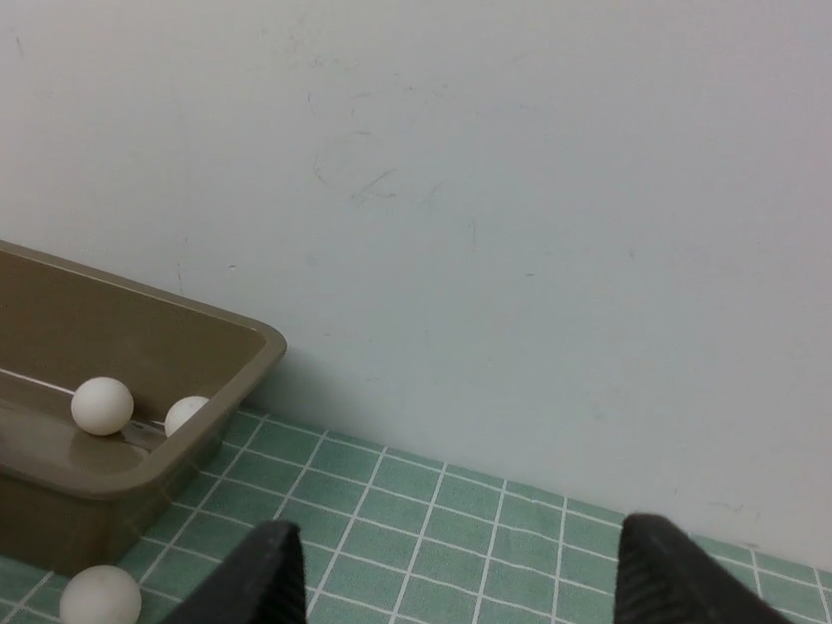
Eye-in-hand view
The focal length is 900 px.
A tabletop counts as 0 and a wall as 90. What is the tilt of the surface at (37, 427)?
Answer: 0°
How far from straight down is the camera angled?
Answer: 67°
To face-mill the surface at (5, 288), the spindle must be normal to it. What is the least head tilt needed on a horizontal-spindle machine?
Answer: 2°
